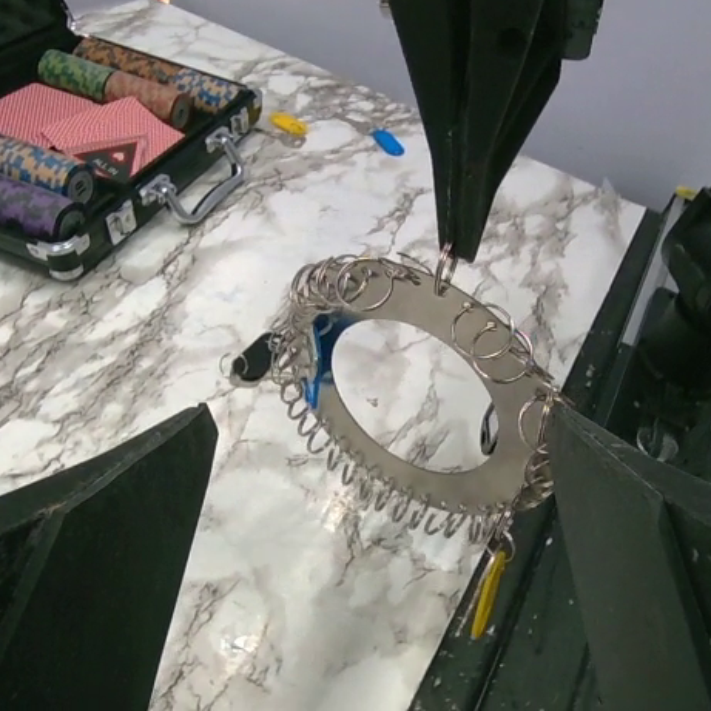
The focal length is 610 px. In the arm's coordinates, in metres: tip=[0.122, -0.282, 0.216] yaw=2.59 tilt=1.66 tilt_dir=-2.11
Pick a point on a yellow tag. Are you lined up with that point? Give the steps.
Yellow tag: pixel (491, 580)
Going straight down, the gripper lands at: (317, 681)
Offset right in the image ≈ 0.091 m
Offset up in the image ≈ 0.055 m
Image right, in the arm's axes = (cos(yaw), sin(yaw)) = (cos(2.59), sin(2.59)) = (-0.852, 0.524)
Image up, in the arm's axes = (-sin(yaw), cos(yaw)) = (-0.524, -0.852)
Move = offset right · image right + offset up · image up = 0.091 · (-0.852, 0.524) + 0.055 · (-0.524, -0.852) = (-0.106, 0.001) m
New position = tip + move = (0.122, -0.282) + (-0.106, 0.001) = (0.016, -0.281) m
Distance to move = √((-0.106)² + 0.001²) = 0.106 m
Lined up (within 0.02 m)? 0.106 ≥ 0.02, so no
